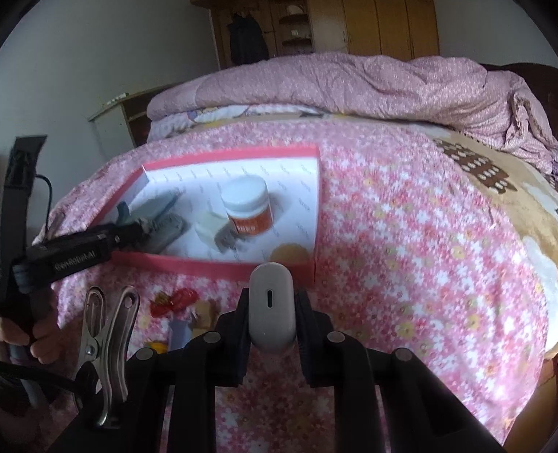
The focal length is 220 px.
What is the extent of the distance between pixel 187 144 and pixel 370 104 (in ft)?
1.687

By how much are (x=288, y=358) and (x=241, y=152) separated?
248 millimetres

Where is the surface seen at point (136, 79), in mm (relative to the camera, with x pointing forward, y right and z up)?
(1362, -1247, 1332)

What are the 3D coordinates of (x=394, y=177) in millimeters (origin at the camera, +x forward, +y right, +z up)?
(222, 129, 55)

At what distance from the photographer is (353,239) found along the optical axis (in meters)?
0.192

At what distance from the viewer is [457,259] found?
0.474 feet

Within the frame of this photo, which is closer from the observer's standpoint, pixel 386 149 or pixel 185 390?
pixel 185 390

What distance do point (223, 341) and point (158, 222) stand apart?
0.661 ft

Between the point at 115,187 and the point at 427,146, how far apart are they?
0.596m

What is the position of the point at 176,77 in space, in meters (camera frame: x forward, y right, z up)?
(1.876, -1.117, 1.669)

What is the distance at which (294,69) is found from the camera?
0.632 m

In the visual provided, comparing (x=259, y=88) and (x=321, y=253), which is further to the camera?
(x=259, y=88)

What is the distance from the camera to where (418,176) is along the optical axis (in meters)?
0.214

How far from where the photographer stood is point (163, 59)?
1.614 meters

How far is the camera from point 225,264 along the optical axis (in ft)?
0.499

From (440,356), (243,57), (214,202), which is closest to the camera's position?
(440,356)

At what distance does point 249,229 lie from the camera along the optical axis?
0.647 feet

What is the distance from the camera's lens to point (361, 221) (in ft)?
0.688

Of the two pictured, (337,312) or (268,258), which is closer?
(337,312)

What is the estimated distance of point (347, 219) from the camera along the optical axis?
0.212 m

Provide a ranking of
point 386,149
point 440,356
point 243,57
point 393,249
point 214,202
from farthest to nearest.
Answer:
point 243,57 > point 386,149 > point 214,202 > point 393,249 > point 440,356

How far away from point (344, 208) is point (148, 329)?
0.217 metres

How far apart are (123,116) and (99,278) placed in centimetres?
137.6
